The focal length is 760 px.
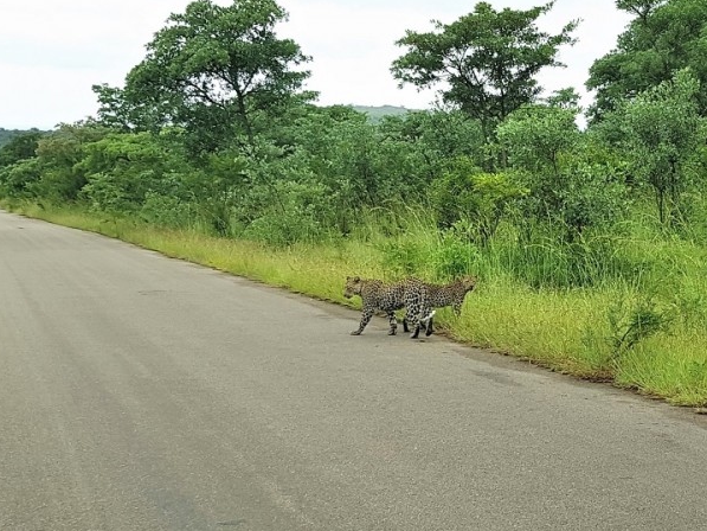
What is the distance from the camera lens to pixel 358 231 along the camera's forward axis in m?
17.9

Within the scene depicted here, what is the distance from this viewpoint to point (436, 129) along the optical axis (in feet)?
62.9

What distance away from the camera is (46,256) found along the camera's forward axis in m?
20.4

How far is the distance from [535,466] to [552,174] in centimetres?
812

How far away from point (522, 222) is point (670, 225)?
2.40 m

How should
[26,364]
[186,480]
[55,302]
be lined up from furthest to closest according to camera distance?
[55,302], [26,364], [186,480]

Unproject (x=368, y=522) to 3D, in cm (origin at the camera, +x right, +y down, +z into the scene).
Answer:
(8, 136, 401)

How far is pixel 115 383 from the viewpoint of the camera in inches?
278

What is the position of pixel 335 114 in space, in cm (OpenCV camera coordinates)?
(-90, -763, 3831)

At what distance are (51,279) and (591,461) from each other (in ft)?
42.8

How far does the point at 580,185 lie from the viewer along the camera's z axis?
11669mm

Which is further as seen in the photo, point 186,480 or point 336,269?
point 336,269

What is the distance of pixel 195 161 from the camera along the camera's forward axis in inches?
1023

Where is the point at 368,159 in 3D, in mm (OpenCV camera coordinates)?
(374, -2587, 18515)

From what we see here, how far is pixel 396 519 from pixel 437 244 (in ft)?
30.2

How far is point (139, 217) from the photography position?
88.9 feet

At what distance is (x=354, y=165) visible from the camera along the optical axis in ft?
61.4

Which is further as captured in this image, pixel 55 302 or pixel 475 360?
pixel 55 302

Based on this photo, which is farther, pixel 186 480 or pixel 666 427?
pixel 666 427

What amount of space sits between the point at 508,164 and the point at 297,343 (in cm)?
685

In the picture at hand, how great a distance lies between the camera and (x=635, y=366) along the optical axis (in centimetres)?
702

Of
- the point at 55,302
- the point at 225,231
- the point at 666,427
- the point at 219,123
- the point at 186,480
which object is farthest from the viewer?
the point at 219,123

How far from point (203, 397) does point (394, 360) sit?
87.2 inches
